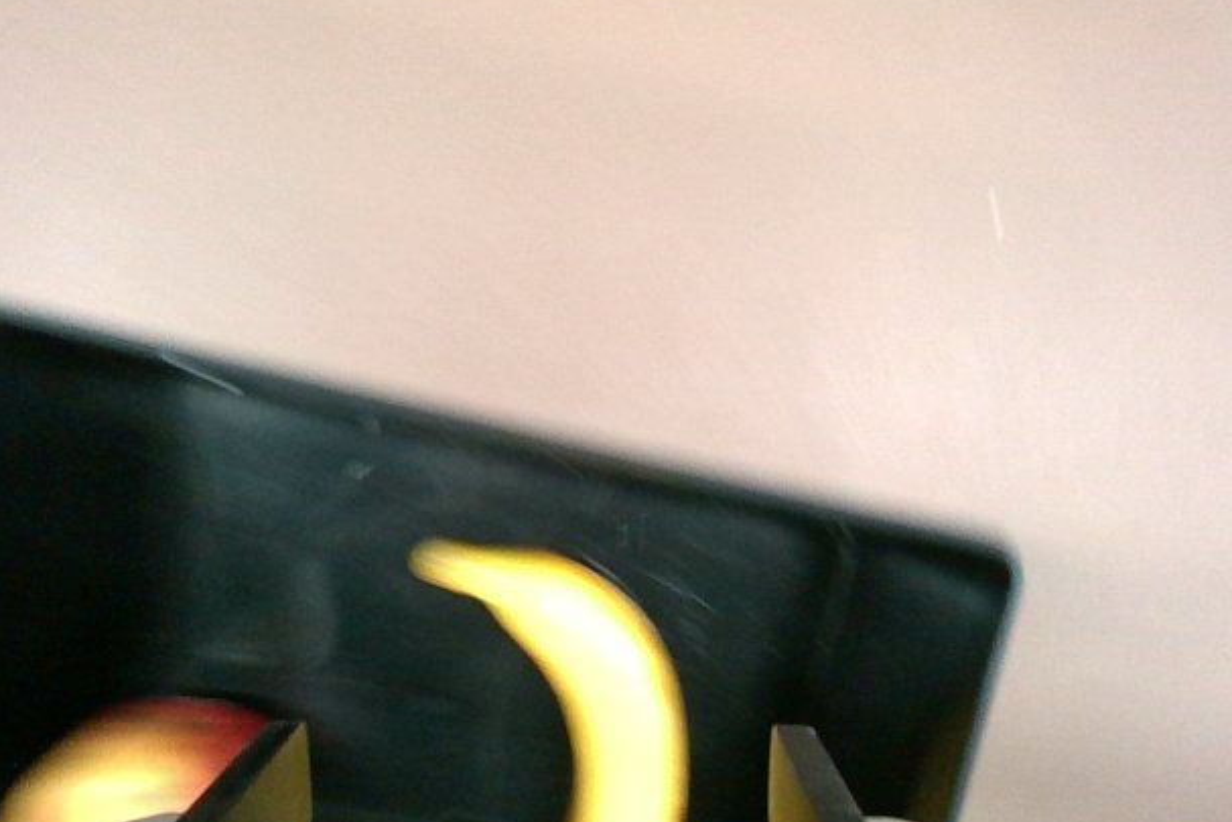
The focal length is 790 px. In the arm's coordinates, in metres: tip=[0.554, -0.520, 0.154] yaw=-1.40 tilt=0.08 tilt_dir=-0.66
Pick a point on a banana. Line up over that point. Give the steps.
Banana: at (603, 656)
Spot straight below the gripper: (542, 619)
Gap right in the image ≈ 0.024 m
Gap up in the image ≈ -0.014 m
Image right, in the arm's axes = (cos(yaw), sin(yaw)) = (cos(-1.40), sin(-1.40)) = (0.170, -0.985)
Image up, in the arm's axes = (-sin(yaw), cos(yaw)) = (0.985, 0.170)
Move = gap right × image right + gap up × image up = 0.024 × (0.170, -0.985) + (-0.014) × (0.985, 0.170) = (-0.010, -0.026) m
New position = tip + move = (0.554, -0.520) + (-0.010, -0.026) = (0.544, -0.546) m
Length of the move = √((-0.010)² + (-0.026)²) = 0.028 m
Already lined up (within 0.02 m)? 0.028 ≥ 0.02, so no
